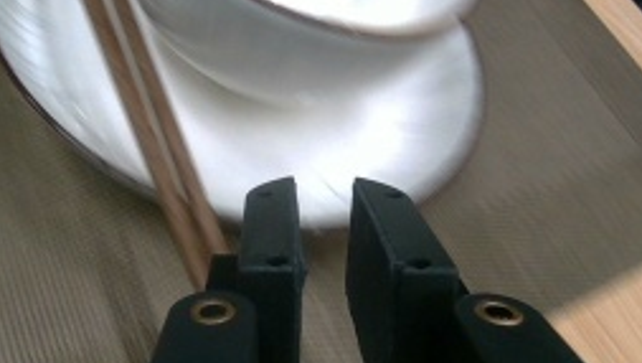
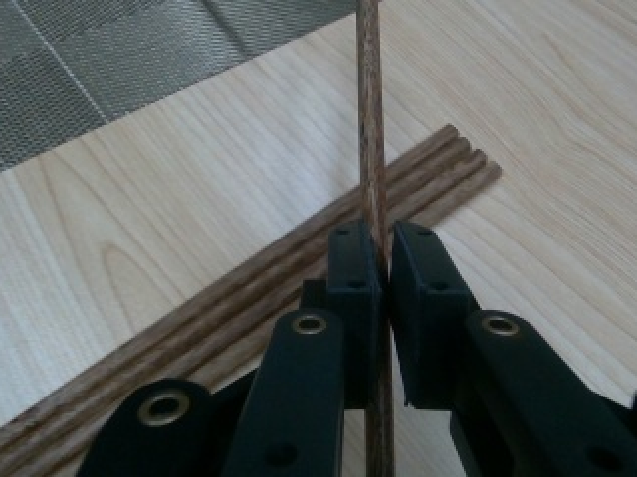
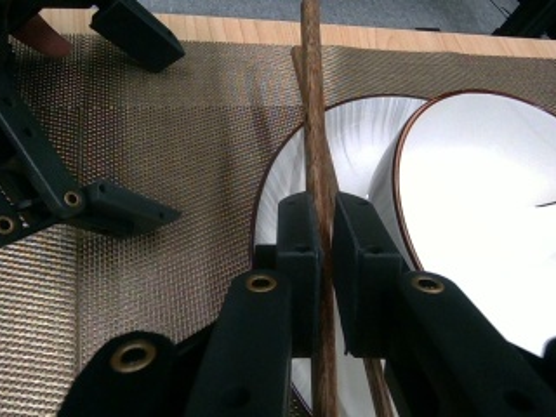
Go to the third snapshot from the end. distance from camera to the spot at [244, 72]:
16 cm.
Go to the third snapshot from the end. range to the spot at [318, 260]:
19 cm.
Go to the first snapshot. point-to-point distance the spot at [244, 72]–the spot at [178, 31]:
2 cm.
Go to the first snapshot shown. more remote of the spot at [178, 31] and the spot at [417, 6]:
The spot at [417, 6].
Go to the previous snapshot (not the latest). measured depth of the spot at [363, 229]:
10 cm.
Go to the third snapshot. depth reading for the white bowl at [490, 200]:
15 cm.
